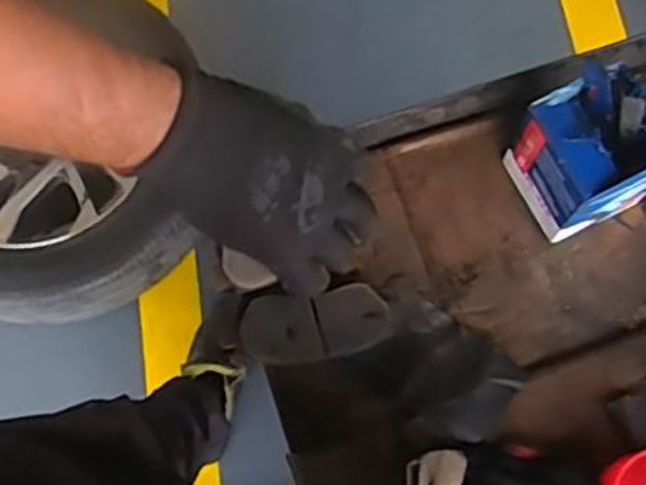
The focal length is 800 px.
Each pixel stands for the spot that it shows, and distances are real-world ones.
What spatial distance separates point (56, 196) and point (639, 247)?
989 millimetres

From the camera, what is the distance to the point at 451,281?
571 mm

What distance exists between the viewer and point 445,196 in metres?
0.59

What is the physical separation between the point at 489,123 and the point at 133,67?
323 millimetres

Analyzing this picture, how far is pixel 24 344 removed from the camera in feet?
4.74

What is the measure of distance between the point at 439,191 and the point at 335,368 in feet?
0.50

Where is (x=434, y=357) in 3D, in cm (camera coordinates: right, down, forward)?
(7.6, 7.8, 54.4)

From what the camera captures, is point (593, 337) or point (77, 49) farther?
point (593, 337)

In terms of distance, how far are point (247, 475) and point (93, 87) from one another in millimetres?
1047

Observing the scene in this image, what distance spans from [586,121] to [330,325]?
21.4cm

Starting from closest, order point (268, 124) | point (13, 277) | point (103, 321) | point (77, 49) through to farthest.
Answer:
point (77, 49)
point (268, 124)
point (13, 277)
point (103, 321)

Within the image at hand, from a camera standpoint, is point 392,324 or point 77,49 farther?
point 392,324

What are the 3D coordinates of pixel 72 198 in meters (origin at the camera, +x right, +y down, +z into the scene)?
(-0.407, -0.071, 1.314)

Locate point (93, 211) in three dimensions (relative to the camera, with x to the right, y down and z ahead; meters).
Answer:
(-0.368, -0.049, 1.297)

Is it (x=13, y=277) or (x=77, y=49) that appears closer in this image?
(x=77, y=49)

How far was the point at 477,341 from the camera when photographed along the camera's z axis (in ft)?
1.79

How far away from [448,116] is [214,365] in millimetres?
768

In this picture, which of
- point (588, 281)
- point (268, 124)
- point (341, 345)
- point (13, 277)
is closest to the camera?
point (268, 124)

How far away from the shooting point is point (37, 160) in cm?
132.4

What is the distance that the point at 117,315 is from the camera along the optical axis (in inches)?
55.85

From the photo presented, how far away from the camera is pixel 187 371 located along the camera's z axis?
126.1 cm

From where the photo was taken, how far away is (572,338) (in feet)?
1.84

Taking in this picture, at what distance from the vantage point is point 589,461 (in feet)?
1.69
